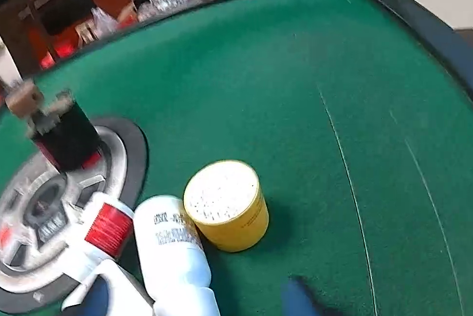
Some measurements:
Suppose the yellow-lidded jar was accidentally set down in the red-labelled bottle at (107, 226)'s spot. To return it, should it go right or left in this view? Answer in JSON. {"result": "right"}
From the camera's view, would pushing the red-labelled bottle at (107, 226) on its right side make it slide toward the yellow-lidded jar? Answer in JSON. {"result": "no"}
